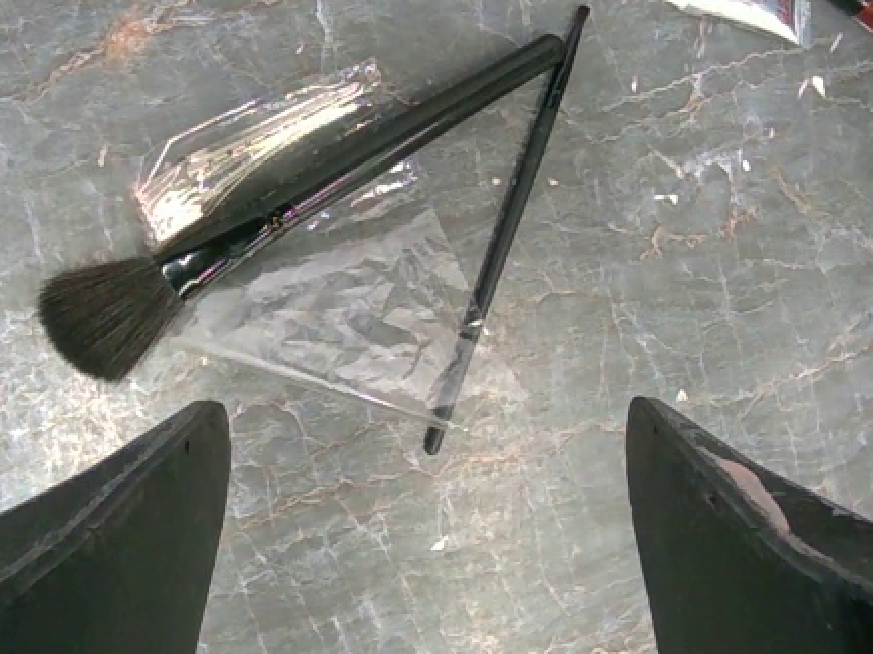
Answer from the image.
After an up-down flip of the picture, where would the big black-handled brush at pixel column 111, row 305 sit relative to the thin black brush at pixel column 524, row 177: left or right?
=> left
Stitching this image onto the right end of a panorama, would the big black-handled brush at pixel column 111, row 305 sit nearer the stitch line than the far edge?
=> yes
